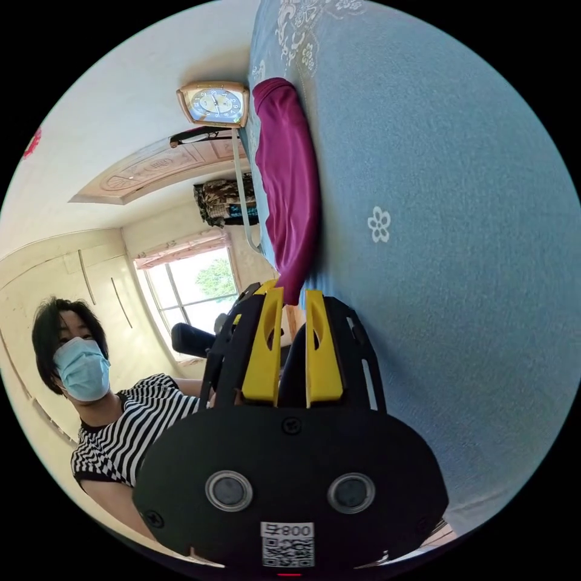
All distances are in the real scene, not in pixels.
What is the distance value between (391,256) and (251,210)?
283.4 cm

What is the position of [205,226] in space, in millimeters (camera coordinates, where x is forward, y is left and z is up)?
(2970, 1731, 1379)

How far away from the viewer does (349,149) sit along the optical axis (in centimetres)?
10.8

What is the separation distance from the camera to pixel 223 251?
3348 millimetres

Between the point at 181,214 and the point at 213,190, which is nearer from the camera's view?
the point at 213,190

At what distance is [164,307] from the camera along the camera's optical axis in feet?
11.89

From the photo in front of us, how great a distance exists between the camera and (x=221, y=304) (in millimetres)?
3944

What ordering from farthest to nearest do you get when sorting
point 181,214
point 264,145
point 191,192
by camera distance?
point 181,214 > point 191,192 > point 264,145

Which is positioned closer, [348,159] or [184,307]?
[348,159]

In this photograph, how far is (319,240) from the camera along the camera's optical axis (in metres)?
0.22

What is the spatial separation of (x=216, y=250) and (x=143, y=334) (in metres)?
2.71

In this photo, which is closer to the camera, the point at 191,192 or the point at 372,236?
the point at 372,236

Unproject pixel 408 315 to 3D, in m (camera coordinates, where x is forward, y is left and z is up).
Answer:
(0.095, -0.076, -0.013)

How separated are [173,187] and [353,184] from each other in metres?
2.85

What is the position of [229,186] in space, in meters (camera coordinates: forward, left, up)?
(2.022, 0.885, 1.546)

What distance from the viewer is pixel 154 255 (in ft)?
9.42

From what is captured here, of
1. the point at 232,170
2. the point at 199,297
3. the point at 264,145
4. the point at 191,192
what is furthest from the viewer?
the point at 199,297

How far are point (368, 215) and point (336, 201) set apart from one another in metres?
0.05

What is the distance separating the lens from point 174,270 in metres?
3.30

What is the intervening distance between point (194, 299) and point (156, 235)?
1.74m

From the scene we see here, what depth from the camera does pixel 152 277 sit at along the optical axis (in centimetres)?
323.9

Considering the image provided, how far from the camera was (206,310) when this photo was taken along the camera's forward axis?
393.0 centimetres

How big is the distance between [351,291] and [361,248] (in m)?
0.05
